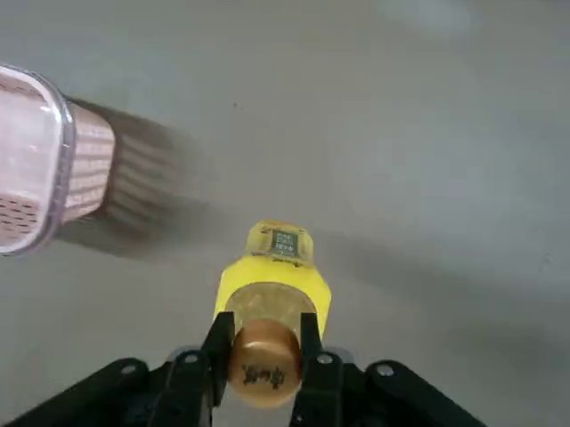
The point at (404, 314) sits 57.8 cm from the camera.
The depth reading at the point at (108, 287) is 55.3 cm.
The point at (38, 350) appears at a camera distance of 56.4 cm.
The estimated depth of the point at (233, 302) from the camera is 16.1 cm.
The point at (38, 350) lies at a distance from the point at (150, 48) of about 51.6 cm.
